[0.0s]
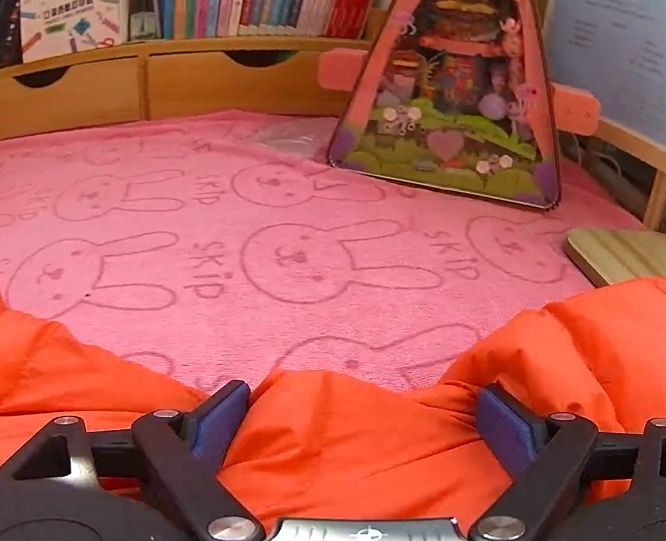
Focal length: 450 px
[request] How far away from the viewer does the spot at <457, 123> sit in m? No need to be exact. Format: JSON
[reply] {"result_m": 0.32}
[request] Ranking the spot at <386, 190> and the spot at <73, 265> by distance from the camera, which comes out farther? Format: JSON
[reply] {"result": "spot at <386, 190>"}
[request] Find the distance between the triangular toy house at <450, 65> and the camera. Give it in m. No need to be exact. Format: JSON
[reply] {"result_m": 0.31}
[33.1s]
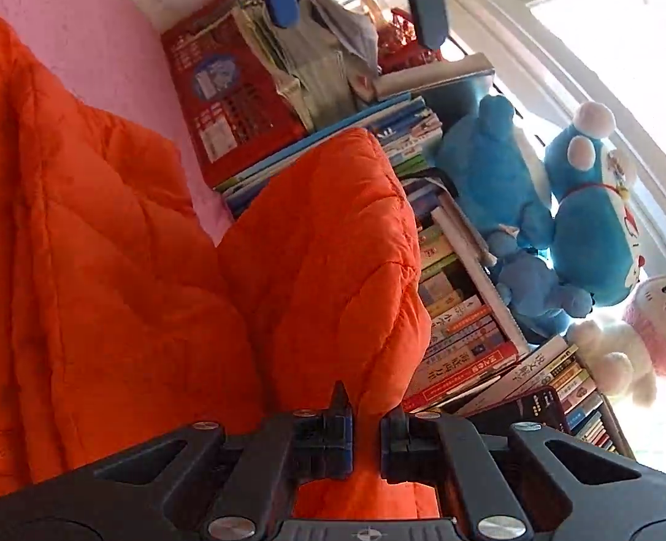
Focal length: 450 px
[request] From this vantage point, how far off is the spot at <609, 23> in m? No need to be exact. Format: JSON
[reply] {"result_m": 0.77}
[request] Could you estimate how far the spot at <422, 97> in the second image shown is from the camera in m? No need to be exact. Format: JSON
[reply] {"result_m": 0.56}
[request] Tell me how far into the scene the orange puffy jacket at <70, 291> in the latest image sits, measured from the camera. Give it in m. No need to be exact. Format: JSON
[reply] {"result_m": 0.15}
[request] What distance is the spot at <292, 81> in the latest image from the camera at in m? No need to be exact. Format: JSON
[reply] {"result_m": 0.50}
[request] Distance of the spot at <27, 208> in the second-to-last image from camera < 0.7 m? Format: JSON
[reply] {"result": true}
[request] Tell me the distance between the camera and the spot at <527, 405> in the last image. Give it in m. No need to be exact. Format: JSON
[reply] {"result_m": 0.46}
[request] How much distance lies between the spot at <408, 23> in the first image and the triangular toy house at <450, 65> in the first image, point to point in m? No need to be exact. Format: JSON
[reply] {"result_m": 0.04}
